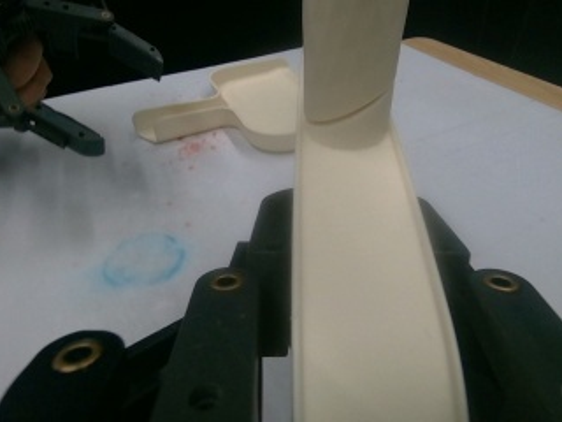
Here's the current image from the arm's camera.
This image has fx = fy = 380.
[request] Which is farther from the spot the photo was taken from, the spot at (153, 370) or the spot at (511, 95)?
[reply] The spot at (511, 95)
[request] Is the camera closer to the spot at (534, 57) than to the spot at (18, 215)?
[reply] No
[request] How much distance separates the camera from the spot at (399, 326)?
[reply] 6.7 centimeters
[request] Less than 20 centimeters from the camera: is that where the spot at (464, 99) is?
[reply] No
[request] How far off is the spot at (215, 143) from whoever took this picture?
[reply] 34.1 centimeters
[request] Let me check the distance from the spot at (399, 326) to the spot at (153, 370).
[reply] 4.4 centimeters
